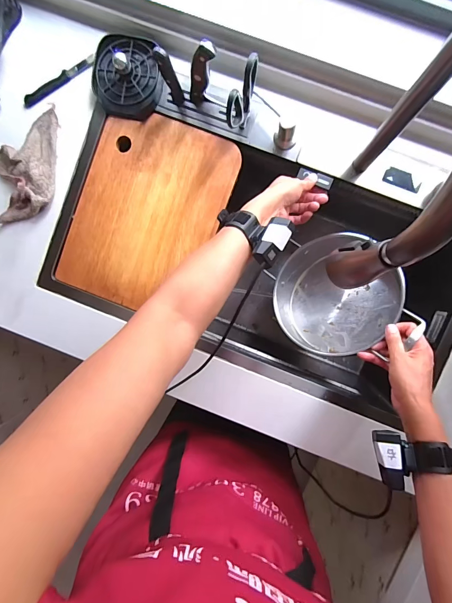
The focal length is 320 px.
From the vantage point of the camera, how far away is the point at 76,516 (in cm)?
18.1

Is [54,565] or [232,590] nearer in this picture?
[54,565]

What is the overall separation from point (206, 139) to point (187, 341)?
0.40 m

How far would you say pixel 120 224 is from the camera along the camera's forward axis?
597 millimetres

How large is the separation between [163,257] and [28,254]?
25.4cm

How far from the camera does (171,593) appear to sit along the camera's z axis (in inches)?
7.99

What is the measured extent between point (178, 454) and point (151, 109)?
0.62 metres

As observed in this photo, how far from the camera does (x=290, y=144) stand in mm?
562

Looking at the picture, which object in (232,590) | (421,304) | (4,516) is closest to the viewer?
(4,516)

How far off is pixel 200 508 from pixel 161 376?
0.28 m

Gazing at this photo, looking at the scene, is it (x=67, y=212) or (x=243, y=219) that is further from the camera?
(x=67, y=212)

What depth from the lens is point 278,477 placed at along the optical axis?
26.69 inches

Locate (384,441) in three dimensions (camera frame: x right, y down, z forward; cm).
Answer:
(21.6, 19.0, 43.6)

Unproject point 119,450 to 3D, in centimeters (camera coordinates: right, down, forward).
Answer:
(-7.4, 10.4, 22.3)

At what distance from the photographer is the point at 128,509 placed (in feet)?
1.69

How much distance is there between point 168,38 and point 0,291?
1.807ft

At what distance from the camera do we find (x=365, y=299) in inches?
24.96

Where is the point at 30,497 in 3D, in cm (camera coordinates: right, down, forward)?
(-10.2, 10.3, 16.8)

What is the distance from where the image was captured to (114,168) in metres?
0.59

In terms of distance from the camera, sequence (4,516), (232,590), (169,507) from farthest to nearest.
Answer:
(169,507)
(232,590)
(4,516)

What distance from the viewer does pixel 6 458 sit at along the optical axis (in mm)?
181

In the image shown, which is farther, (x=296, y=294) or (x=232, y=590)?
(x=296, y=294)

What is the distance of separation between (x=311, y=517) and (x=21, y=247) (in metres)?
1.16
